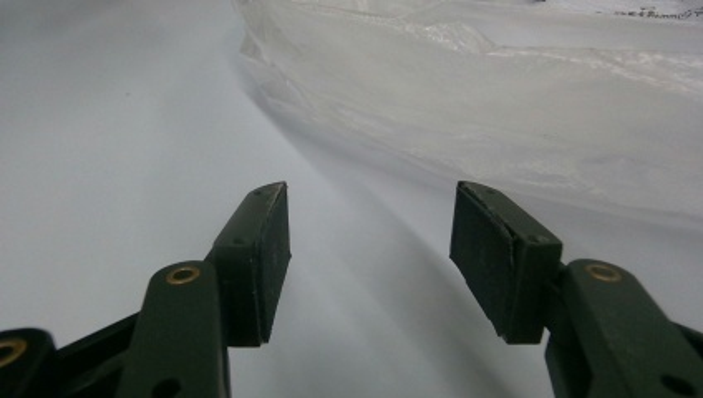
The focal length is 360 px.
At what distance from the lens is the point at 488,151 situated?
149 millimetres

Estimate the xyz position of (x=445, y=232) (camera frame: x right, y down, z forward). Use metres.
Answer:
(0.035, 0.013, 0.135)

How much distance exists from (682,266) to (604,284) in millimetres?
81

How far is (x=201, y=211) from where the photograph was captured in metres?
0.161

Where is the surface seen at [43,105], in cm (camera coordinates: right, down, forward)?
(-19.6, -6.0, 22.9)

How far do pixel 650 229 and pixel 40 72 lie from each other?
359mm

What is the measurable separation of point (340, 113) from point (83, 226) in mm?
133

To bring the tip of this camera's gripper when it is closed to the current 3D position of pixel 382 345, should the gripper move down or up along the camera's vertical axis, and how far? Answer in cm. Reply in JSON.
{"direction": "down", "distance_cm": 4.2}

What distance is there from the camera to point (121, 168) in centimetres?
18.5

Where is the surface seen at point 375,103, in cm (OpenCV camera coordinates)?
(1.2, -4.5, 17.3)

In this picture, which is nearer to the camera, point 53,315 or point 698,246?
point 698,246

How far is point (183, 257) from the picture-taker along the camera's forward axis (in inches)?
5.91

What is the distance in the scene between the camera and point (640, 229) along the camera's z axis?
12.4 centimetres

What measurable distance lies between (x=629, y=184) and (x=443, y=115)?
7.5 centimetres

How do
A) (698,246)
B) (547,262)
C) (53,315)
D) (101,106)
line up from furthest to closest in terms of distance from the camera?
(101,106)
(53,315)
(698,246)
(547,262)

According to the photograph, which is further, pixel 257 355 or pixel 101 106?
pixel 101 106

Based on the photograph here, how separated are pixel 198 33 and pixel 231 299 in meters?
0.223

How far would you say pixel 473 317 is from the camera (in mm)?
119

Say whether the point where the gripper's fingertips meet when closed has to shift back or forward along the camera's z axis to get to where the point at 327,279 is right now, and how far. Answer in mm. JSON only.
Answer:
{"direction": "forward", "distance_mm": 22}

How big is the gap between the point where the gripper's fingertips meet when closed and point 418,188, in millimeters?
41

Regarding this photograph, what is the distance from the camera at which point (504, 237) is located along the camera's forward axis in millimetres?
75

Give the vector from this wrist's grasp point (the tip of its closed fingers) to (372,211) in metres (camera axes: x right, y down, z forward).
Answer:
(0.000, -0.001, 0.034)

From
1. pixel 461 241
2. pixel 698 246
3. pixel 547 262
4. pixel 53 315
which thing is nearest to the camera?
pixel 547 262

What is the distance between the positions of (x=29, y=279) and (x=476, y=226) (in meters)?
0.190

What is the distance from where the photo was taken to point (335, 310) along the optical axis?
0.128m

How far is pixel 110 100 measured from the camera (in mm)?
217

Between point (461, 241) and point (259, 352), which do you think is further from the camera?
point (259, 352)
